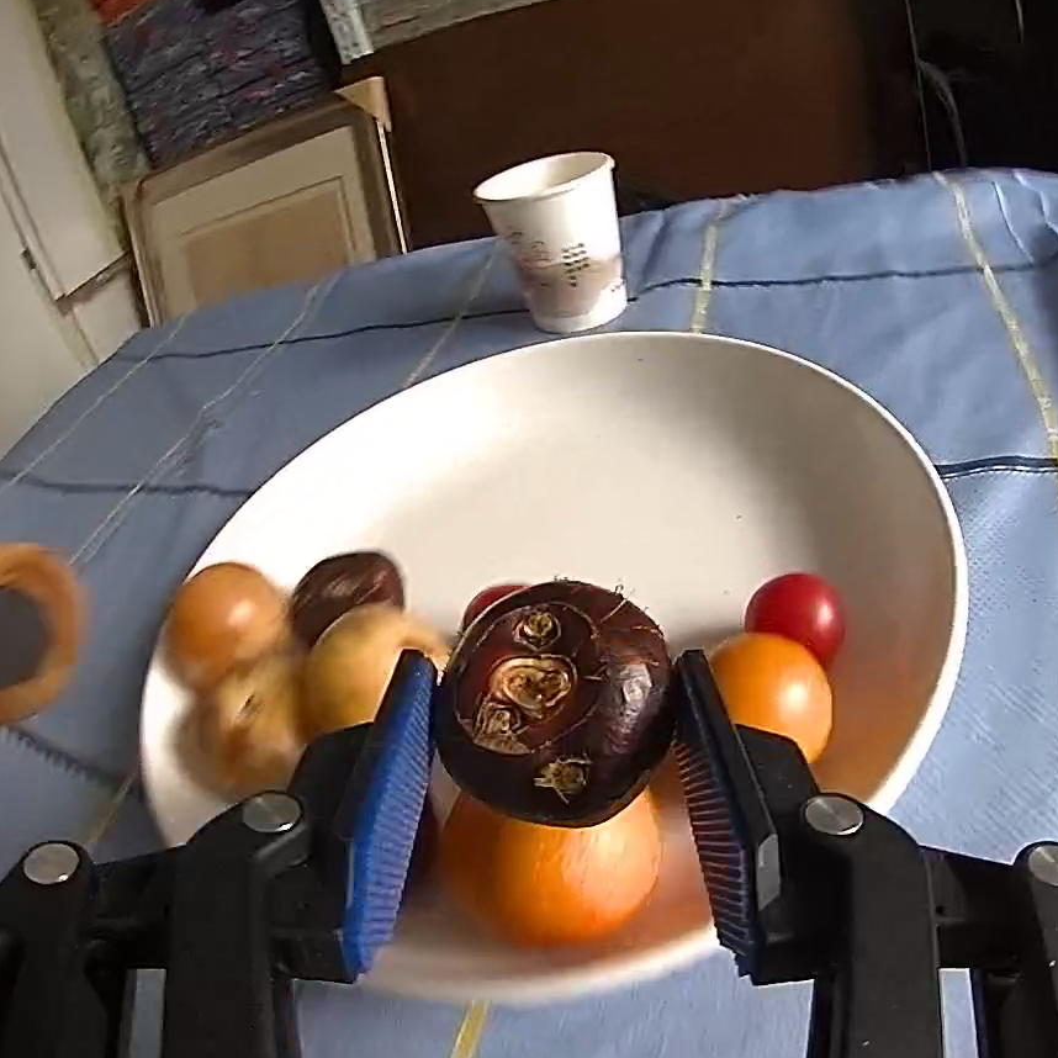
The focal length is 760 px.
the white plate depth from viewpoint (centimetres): 28
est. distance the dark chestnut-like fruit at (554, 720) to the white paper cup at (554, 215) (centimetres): 31
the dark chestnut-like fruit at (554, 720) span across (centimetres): 4
